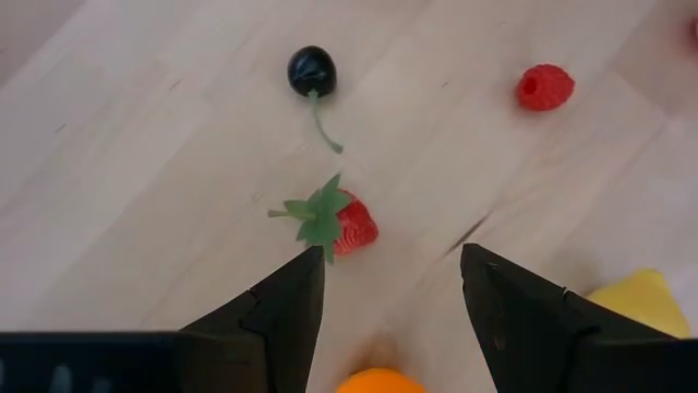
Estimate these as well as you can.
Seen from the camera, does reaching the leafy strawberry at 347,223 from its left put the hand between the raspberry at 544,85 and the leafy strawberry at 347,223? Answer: no
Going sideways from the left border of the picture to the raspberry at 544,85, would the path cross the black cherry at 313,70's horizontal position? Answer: yes
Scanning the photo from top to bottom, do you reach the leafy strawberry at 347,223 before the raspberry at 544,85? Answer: no
